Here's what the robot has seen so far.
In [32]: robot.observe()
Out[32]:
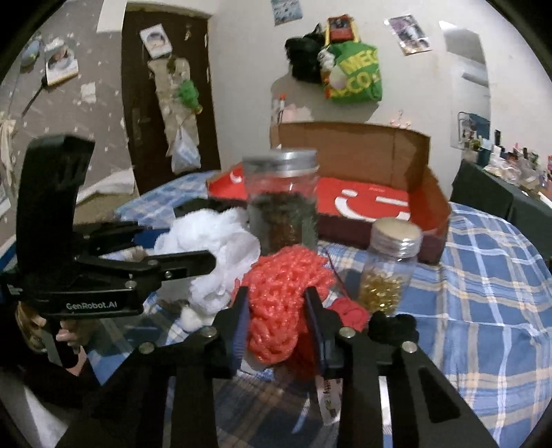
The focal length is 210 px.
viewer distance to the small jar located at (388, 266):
138 millimetres
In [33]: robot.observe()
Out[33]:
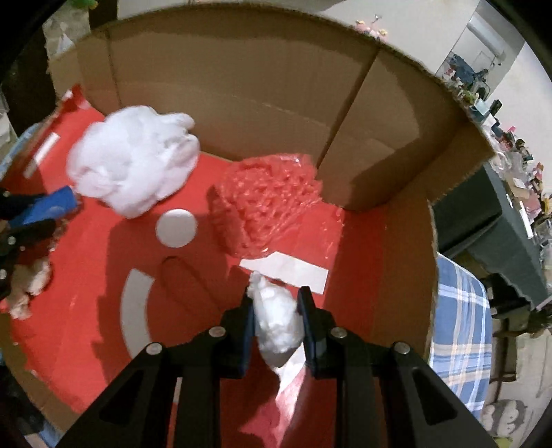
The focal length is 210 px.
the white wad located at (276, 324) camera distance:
91 millimetres
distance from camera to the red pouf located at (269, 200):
123 millimetres
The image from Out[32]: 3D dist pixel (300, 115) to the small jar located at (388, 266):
1366 millimetres
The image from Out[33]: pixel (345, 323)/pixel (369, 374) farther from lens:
pixel (345, 323)
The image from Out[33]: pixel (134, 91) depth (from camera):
123 millimetres
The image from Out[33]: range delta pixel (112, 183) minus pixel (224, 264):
-44 millimetres
